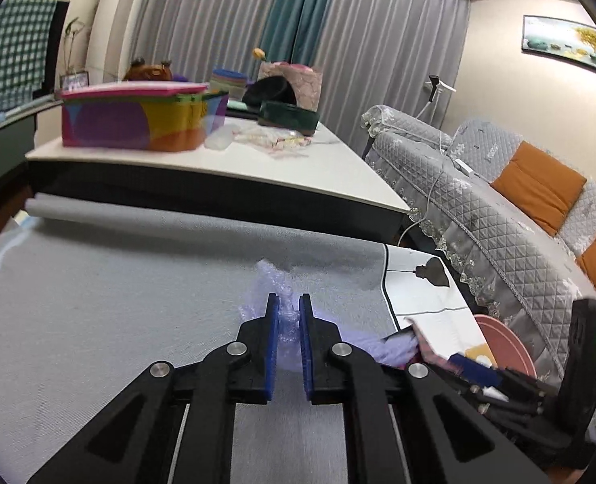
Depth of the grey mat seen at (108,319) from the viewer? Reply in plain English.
The z-distance from the camera to the grey mat seen at (108,319) is 0.18 m.
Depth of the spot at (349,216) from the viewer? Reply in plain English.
The z-distance from the camera to the spot at (349,216) is 0.30 m.
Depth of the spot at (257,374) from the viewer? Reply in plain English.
The z-distance from the camera to the spot at (257,374) is 0.07 m.
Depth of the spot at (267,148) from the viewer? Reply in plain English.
The z-distance from the camera to the spot at (267,148) is 0.36 m.
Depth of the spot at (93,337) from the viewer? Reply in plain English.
The z-distance from the camera to the spot at (93,337) is 0.15 m.
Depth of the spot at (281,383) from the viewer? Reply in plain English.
The z-distance from the camera to the spot at (281,383) is 0.19 m.
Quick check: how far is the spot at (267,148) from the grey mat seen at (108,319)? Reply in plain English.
A string stretched from the spot at (267,148) to the grey mat seen at (108,319) would measure 0.31 m.
